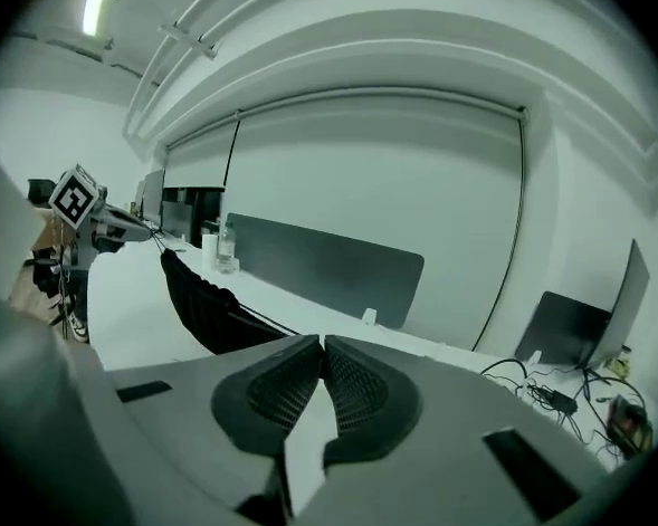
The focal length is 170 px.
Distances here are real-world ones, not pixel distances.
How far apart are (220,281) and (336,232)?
1.785 feet

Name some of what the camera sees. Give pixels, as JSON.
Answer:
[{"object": "bag", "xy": [198, 298]}, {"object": "drawstring", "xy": [259, 314]}]

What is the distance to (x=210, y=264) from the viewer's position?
0.647m

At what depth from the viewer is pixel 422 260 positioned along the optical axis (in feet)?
1.421

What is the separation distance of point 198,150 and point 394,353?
2102 millimetres

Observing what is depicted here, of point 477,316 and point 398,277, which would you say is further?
point 477,316

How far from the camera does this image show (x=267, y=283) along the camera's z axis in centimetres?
65.9

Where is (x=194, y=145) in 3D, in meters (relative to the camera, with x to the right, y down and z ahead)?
(-1.399, -1.206, 1.245)

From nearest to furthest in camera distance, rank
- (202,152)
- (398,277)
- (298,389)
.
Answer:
(298,389), (398,277), (202,152)

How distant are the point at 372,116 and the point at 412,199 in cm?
45.2

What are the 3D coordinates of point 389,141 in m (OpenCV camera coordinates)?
(0.274, -0.542, 0.631)

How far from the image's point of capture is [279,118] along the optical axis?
0.820m

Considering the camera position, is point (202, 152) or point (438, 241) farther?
point (202, 152)

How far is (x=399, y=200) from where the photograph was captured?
663 millimetres

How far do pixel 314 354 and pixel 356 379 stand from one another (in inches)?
1.38

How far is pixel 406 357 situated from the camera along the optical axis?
0.076m

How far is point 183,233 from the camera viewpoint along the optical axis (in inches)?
35.80

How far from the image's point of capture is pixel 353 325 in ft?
1.642
